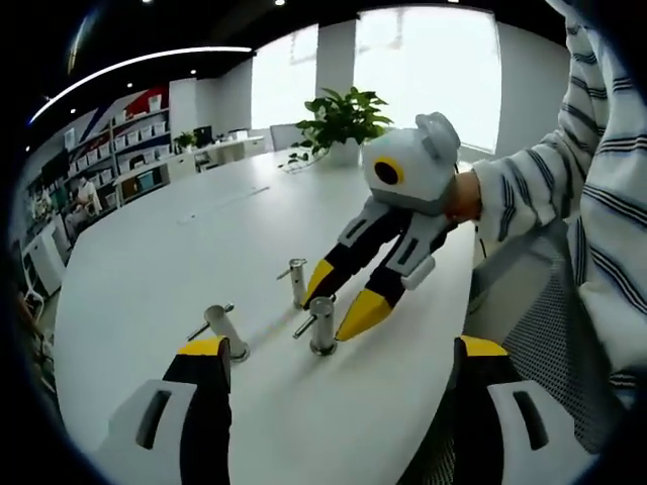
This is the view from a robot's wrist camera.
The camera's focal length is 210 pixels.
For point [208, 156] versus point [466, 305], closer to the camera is point [466, 305].
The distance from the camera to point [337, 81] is 7 feet.
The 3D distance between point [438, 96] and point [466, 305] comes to 8 feet.
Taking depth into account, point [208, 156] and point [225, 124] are 4 feet apart.
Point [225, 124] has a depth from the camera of 13 feet.
